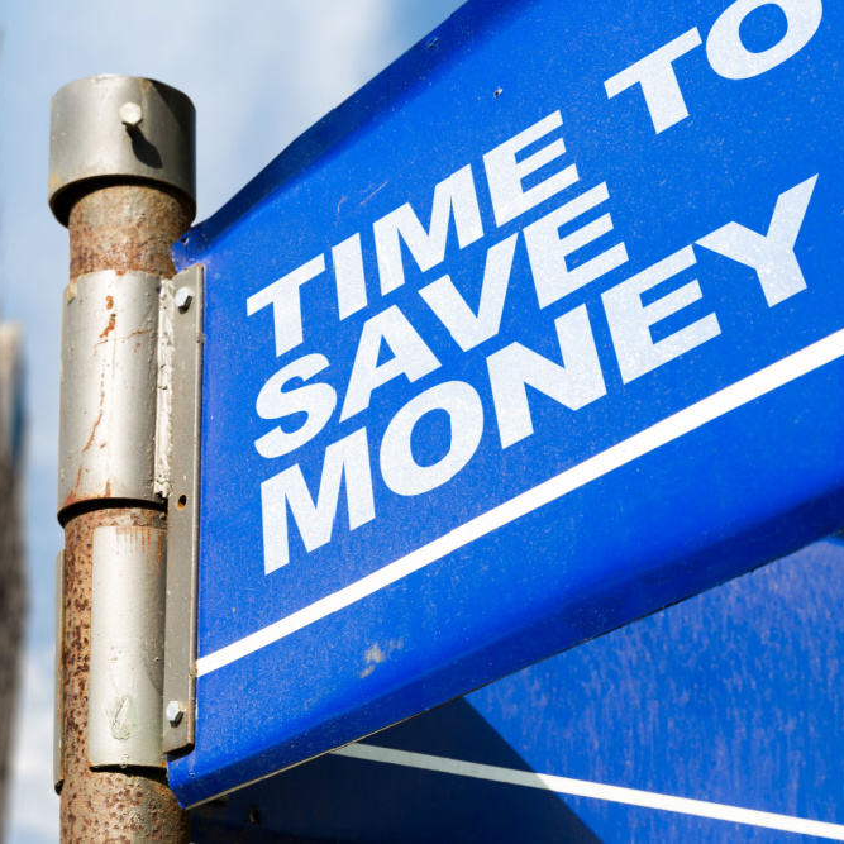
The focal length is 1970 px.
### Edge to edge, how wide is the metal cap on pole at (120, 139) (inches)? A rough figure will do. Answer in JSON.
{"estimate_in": 3}

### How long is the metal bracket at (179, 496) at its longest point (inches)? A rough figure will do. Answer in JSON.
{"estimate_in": 8}

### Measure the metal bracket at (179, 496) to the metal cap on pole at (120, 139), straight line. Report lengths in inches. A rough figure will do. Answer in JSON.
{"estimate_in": 7}

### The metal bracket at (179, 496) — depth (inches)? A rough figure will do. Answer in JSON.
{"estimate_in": 33}

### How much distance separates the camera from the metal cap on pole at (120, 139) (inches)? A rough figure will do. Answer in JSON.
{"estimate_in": 35}

